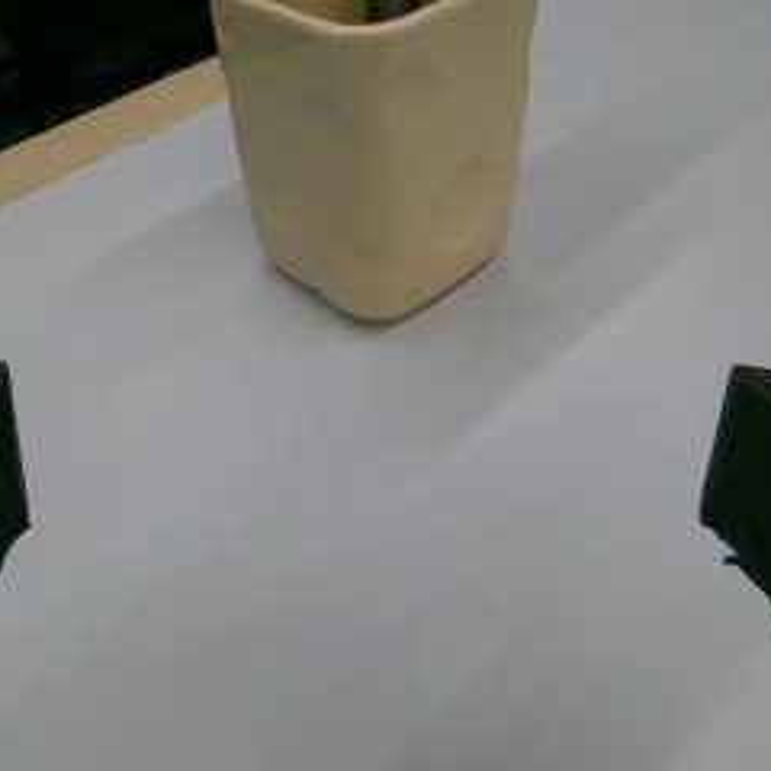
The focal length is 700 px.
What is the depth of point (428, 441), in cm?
22.4
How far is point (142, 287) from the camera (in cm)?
29.1
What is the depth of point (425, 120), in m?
0.200
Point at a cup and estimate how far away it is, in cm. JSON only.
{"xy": [380, 146], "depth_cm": 20.0}
